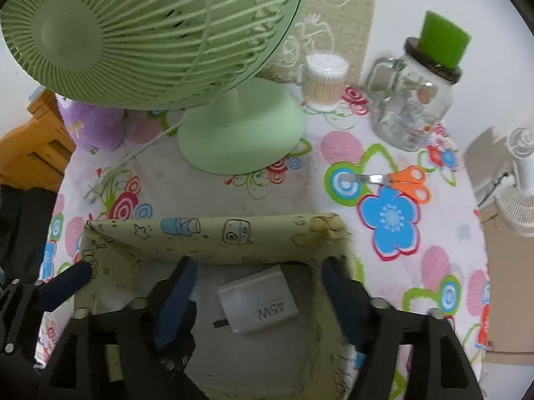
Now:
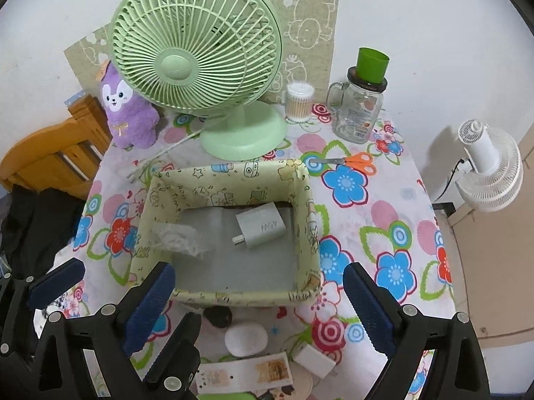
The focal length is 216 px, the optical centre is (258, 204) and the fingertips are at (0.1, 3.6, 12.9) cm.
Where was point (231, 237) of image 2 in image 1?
[212, 319]
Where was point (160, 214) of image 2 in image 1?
[104, 285]
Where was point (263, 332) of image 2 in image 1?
out of view
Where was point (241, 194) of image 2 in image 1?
[226, 256]
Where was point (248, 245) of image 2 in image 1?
[237, 332]
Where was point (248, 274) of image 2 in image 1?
[238, 364]
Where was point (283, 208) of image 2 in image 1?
[297, 267]
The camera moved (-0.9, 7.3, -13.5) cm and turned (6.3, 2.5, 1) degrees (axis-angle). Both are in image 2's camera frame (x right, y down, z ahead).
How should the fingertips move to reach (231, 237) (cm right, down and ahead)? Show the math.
Same point in image 1: (212, 319)
Lens distortion: significant, but it mostly cancels in the depth
Without the rotation = (212, 319) rotated by (-6.3, -2.5, -1) degrees = (201, 354)
Disparity in y = 354 - 237 = 117 px
Pixels from centre = 354 - 204 = 150 px
Depth = (focal length · move down - pixels from centre · move ahead) / disparity = (216 · 7.3 - 150 · (-13.5)) / 117 = (1576.8 - (-2025)) / 117 = 3601.8 / 117 = 30.8 cm
Right of the camera = (x - centre x) · depth / focal length = (231 - 258) · 30.8 / 216 = -3.9 cm
Down from the camera = (y - centre y) · depth / focal length = (237 - 204) · 30.8 / 216 = 4.7 cm
Offset = (right, down, depth) - fingertips = (-3.9, 4.7, 30.8) - (0.1, 3.6, 12.9) = (-4.0, 1.1, 17.9) cm
Between the fingers? no
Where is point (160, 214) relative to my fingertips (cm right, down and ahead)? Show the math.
Same point in image 1: (104, 285)
Lens distortion: too large to triangulate
Depth by eye ≈ 26.0 cm
Right of the camera ≈ -12.7 cm
Down from the camera ≈ 1.3 cm
Offset = (right, down, depth) - fingertips = (-12.7, 1.3, 26.0) - (0.1, 3.6, 12.9) = (-12.8, -2.3, 13.1) cm
Between the fingers? no
